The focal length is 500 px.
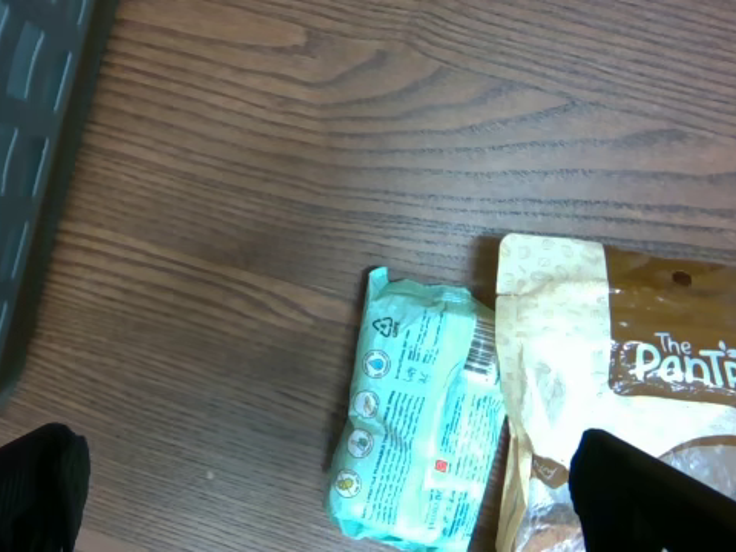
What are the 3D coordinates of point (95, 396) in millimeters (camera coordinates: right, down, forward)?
(-145, 64, 251)

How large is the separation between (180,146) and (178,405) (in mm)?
134

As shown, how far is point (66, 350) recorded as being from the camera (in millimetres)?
249

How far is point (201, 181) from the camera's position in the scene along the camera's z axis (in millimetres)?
243

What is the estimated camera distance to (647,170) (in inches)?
9.80

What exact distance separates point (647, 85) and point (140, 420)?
30.2 centimetres

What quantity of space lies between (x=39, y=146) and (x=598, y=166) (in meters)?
0.251

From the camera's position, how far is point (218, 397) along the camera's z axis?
9.95 inches

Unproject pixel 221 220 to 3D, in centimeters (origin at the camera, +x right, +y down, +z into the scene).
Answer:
(-7.4, -2.8, 24.5)

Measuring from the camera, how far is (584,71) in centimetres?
24.4

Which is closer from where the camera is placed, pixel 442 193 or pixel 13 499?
pixel 13 499

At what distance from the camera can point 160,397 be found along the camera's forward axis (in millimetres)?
252

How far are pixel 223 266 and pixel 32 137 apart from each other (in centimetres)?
9.9

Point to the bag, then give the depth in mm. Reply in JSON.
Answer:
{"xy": [689, 338], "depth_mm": 205}

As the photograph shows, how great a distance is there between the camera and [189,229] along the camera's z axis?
24.5 centimetres

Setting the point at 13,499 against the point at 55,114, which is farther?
the point at 55,114

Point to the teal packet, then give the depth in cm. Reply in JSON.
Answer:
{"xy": [420, 414], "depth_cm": 22.9}

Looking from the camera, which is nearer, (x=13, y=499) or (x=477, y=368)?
(x=13, y=499)

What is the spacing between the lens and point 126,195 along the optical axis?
243 mm
